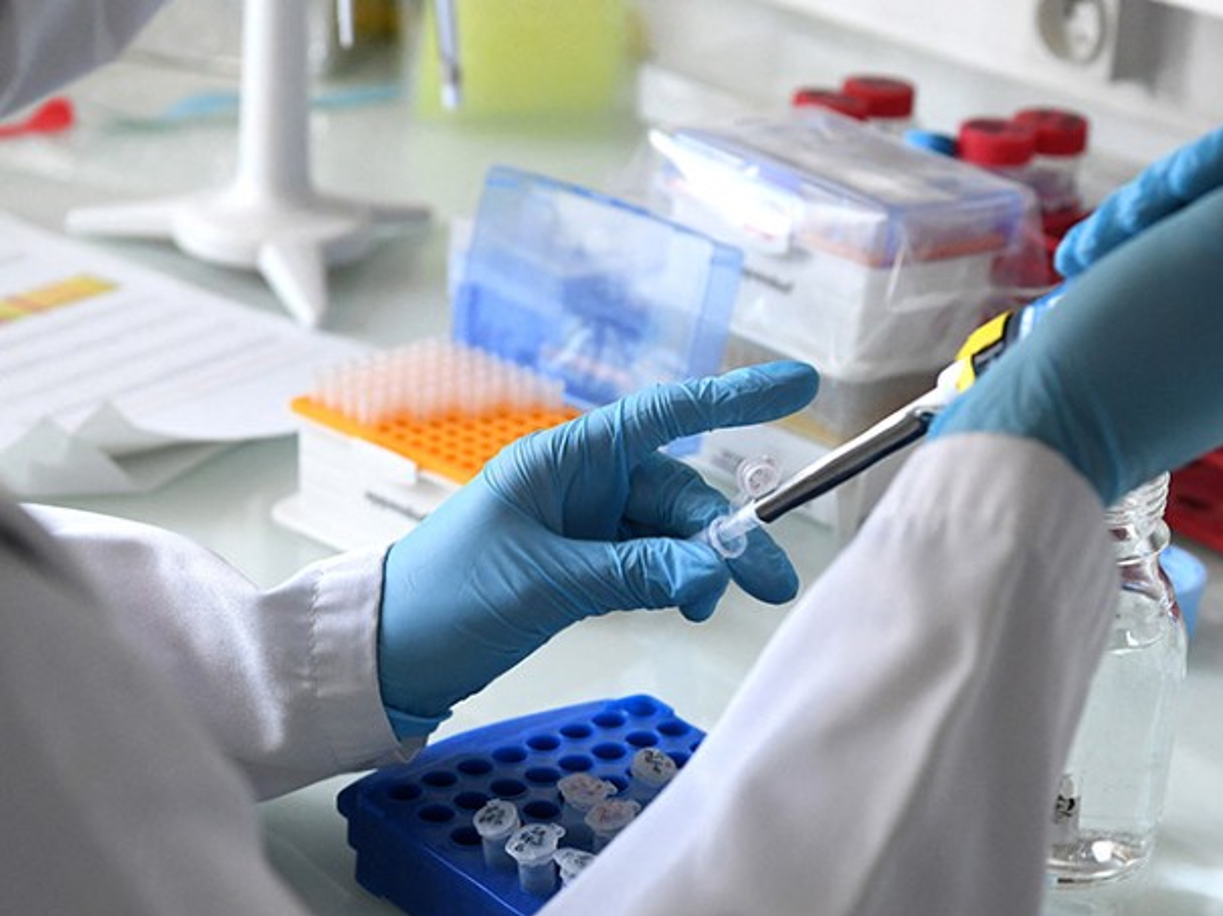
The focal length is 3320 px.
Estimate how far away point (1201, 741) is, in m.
1.15
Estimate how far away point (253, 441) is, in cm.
134.1
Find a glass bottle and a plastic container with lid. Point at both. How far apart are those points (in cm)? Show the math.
Glass bottle: pixel (1126, 708), depth ≈ 107.1 cm
Plastic container with lid: pixel (845, 235), depth ≈ 127.8 cm
Difference in the image plane ≈ 19.1 cm
Depth difference = 127.8 - 107.1 = 20.7 cm
Total distance = sqrt(difference in the image plane^2 + depth difference^2) = sqrt(19.1^2 + 20.7^2) = 28.2 cm
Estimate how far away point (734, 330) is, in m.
1.32
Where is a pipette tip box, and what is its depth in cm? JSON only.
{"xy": [526, 320], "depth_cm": 133.7}
